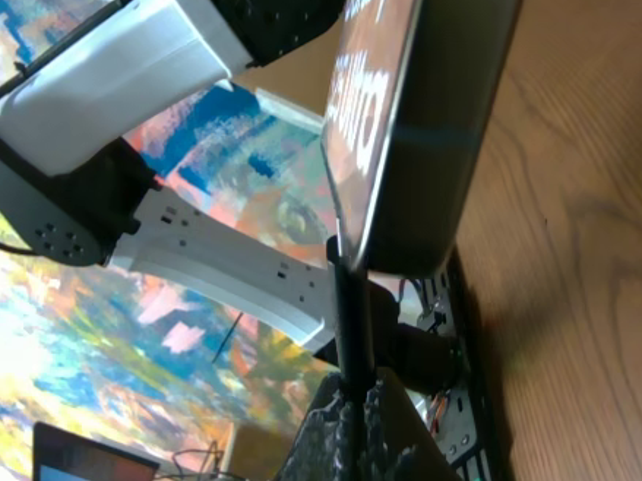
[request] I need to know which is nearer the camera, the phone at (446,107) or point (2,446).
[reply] phone at (446,107)
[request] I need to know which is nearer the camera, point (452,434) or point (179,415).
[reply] point (452,434)
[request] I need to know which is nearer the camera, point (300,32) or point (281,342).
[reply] point (300,32)
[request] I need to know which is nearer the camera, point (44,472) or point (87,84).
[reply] point (87,84)
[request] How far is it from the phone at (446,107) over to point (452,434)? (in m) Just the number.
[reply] 0.454
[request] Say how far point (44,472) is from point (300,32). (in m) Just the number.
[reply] 1.649
